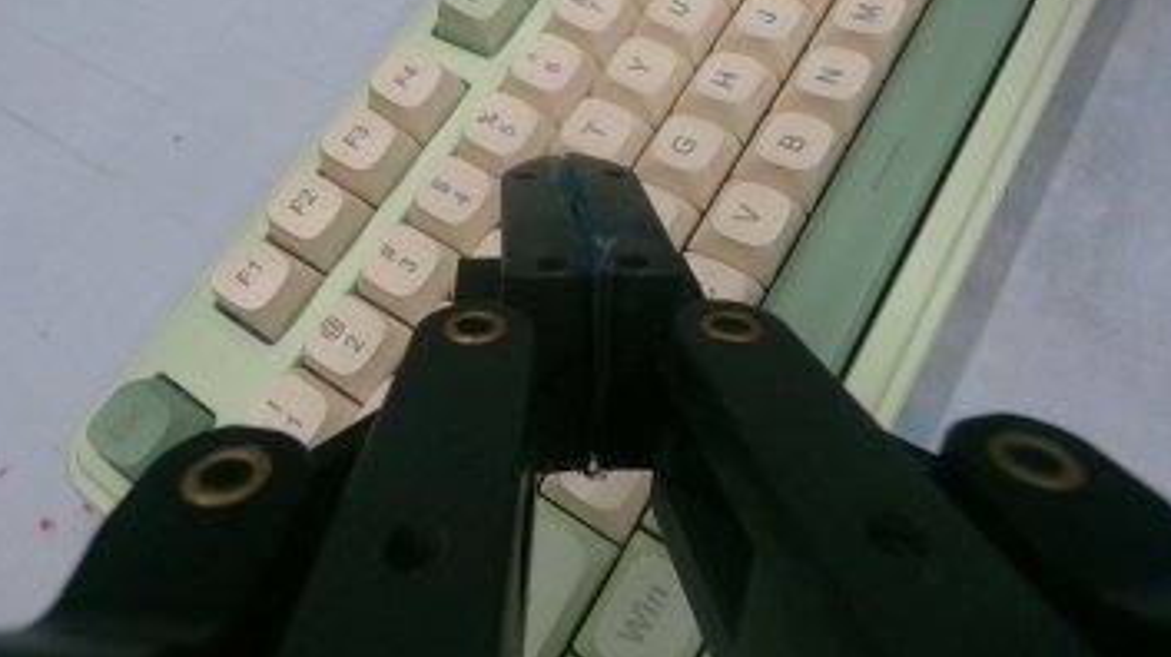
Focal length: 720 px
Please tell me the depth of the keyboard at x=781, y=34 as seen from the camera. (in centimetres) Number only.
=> 15.8
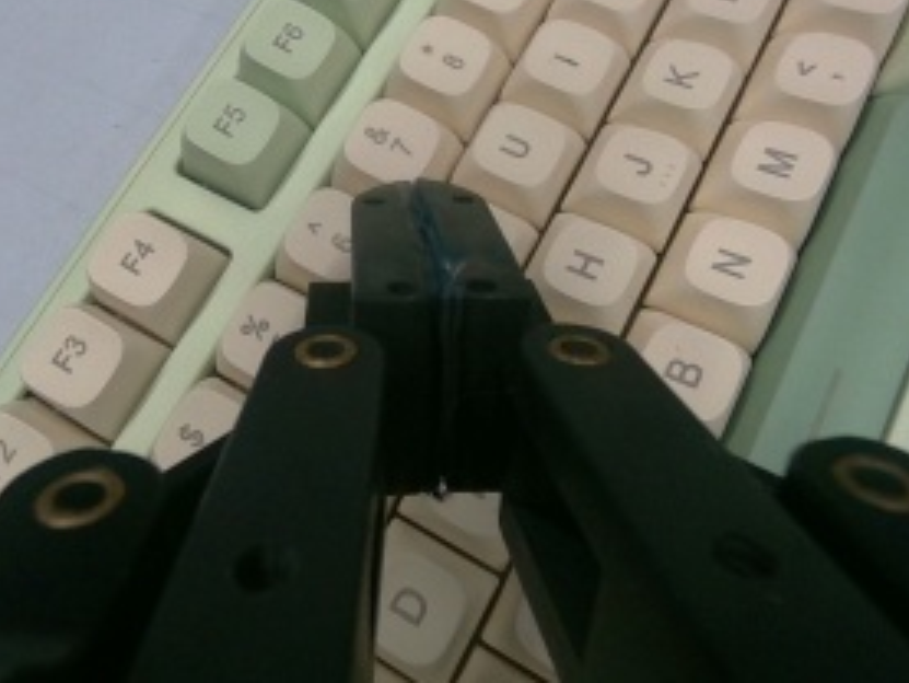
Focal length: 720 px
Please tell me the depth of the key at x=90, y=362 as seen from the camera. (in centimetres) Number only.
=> 11.3
